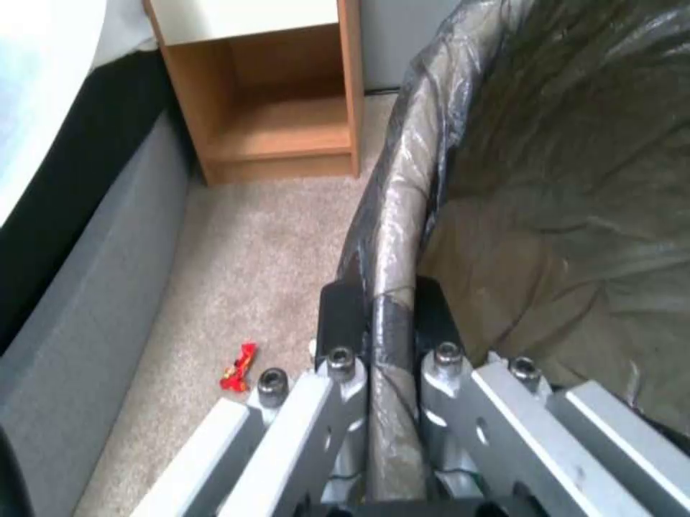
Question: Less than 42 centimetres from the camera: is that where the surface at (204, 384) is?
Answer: no

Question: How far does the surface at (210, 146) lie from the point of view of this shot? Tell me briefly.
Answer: Depth: 92.7 centimetres.

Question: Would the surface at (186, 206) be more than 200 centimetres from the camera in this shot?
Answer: no

